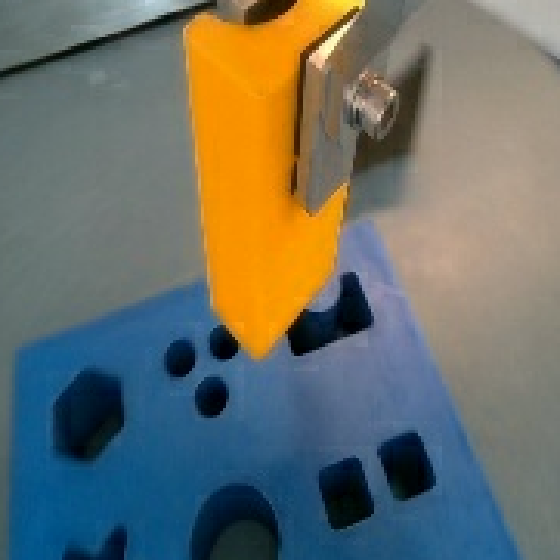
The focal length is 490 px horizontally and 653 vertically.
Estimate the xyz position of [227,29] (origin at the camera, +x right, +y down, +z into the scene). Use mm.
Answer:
(-13, -47, 119)

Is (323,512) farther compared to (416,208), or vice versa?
(416,208)

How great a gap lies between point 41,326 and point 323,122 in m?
0.300

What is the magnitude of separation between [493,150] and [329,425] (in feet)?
0.844

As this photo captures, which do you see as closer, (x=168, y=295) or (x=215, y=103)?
(x=215, y=103)

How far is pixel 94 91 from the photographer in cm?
46.8

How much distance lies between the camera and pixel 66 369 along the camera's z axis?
27.6cm

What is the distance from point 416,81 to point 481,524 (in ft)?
0.790

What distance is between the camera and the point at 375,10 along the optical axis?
3.98 inches

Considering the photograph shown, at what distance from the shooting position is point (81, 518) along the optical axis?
240 millimetres

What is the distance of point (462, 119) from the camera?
428 millimetres

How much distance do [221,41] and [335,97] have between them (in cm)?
3.0

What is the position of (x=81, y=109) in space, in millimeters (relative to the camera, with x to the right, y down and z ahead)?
(-192, -124, 455)

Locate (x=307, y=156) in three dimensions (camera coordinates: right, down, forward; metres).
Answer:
(0.007, -0.024, 0.127)

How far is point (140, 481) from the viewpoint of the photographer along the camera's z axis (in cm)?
24.7

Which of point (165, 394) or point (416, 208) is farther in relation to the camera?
point (416, 208)

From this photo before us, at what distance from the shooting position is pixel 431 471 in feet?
0.813

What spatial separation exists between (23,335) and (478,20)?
0.475 m

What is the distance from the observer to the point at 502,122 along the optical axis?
1.391 feet

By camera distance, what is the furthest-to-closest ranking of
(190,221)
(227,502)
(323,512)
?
(190,221) > (227,502) > (323,512)

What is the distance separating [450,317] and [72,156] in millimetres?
333

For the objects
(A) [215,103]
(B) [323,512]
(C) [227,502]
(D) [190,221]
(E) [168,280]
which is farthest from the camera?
(D) [190,221]

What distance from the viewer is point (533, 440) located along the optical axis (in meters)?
0.301
